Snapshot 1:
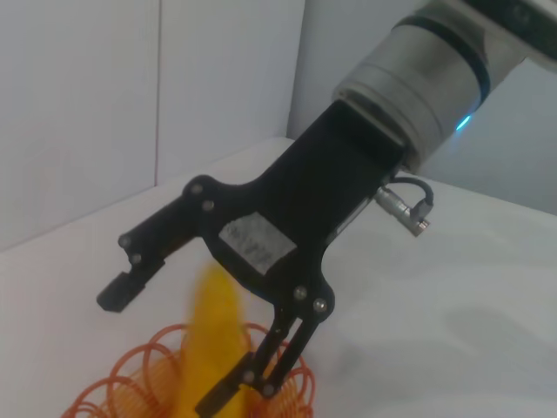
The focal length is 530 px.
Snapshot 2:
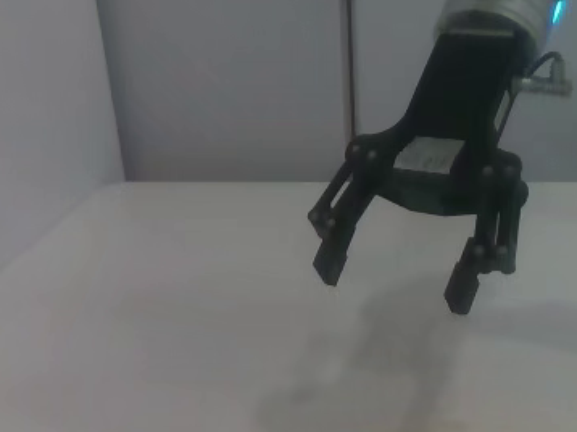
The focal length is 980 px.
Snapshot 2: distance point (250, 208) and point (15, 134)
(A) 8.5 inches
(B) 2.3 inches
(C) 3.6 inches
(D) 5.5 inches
(A)
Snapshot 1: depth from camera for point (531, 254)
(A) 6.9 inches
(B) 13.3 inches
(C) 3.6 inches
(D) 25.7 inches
(D)
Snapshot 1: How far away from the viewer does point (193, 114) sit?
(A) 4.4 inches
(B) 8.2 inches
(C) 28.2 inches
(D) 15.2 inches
(C)
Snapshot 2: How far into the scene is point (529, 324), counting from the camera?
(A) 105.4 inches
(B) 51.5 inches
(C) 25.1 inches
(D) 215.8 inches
(C)
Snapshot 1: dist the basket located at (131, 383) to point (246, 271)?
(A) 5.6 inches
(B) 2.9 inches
(A)
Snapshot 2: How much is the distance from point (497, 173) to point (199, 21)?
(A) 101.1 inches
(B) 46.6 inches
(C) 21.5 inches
(C)
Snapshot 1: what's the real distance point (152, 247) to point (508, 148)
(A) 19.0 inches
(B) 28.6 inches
(B)
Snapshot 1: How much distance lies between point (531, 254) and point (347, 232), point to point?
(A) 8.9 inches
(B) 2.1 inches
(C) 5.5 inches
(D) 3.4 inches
(A)
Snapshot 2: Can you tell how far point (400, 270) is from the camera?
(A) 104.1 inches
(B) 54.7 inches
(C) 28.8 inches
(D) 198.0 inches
(C)
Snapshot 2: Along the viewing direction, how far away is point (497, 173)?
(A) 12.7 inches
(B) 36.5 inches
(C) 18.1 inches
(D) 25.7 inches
(C)
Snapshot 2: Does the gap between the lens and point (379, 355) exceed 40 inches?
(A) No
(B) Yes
(A)
